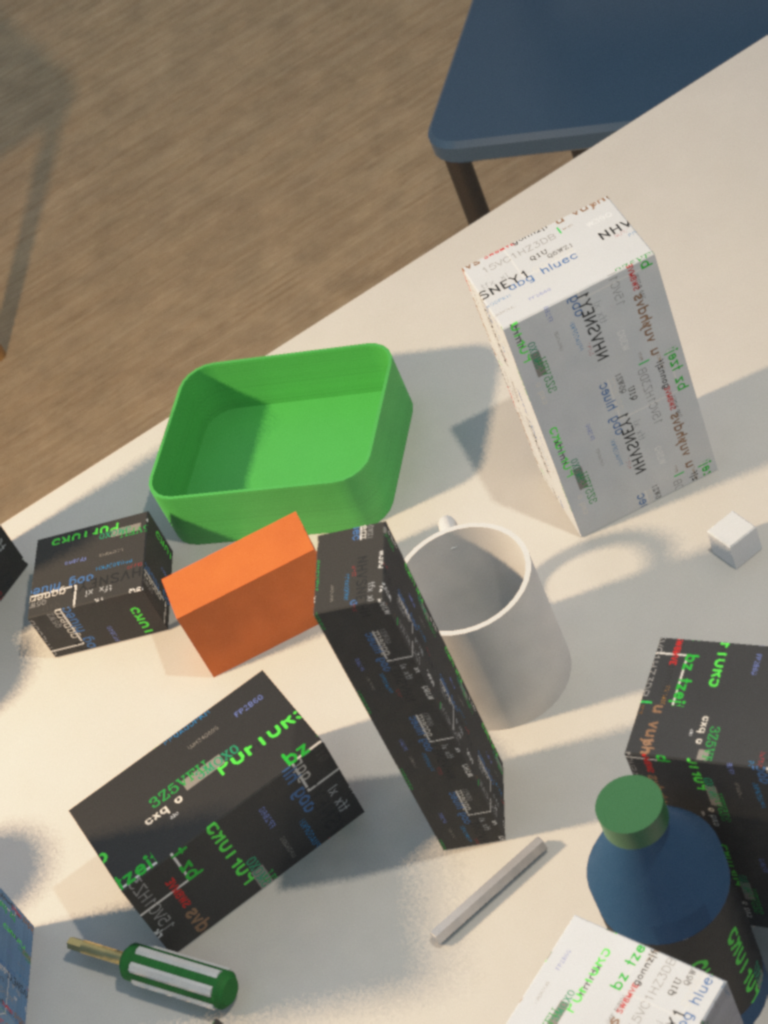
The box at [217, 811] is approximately 132 mm in width.
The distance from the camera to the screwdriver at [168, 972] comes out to 1032 mm.
